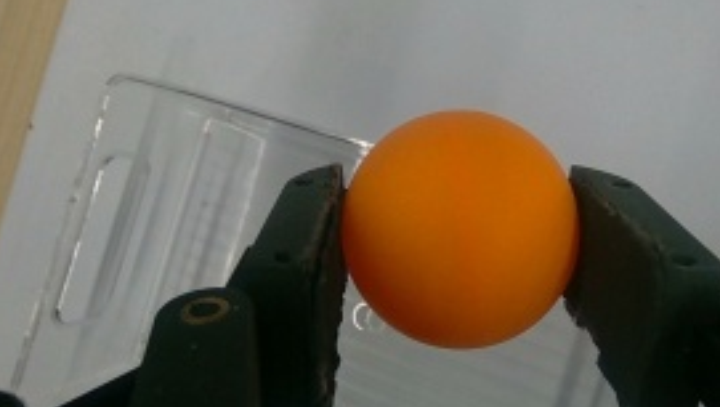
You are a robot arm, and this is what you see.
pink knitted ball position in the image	Not in frame
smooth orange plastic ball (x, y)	(460, 224)
